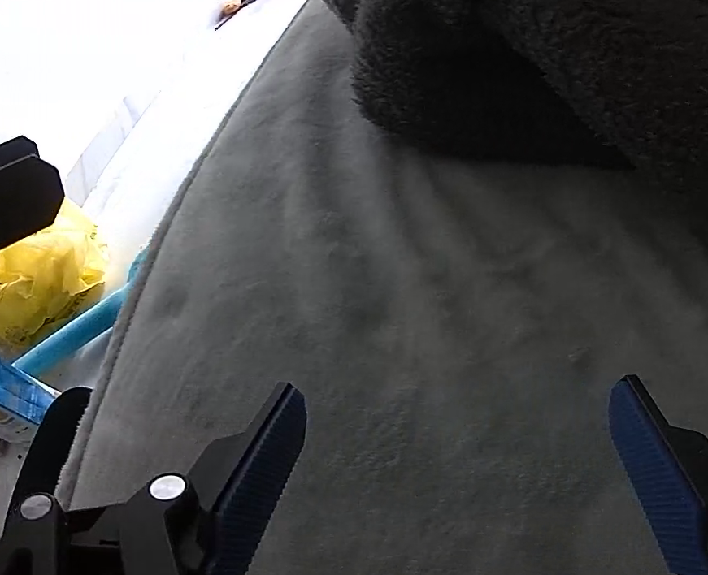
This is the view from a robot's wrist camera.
<question>Locate a crumpled yellow bag with one point.</question>
<answer>(40, 285)</answer>
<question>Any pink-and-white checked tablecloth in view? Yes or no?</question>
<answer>No</answer>
<question>Quick one: depth of the surface at (562, 463)?</question>
<answer>About 14.8 cm from the camera.</answer>
<question>Find a dark fleece blanket. Give the pixel, then the depth in cm.</question>
<answer>(702, 45), 12.9 cm</answer>
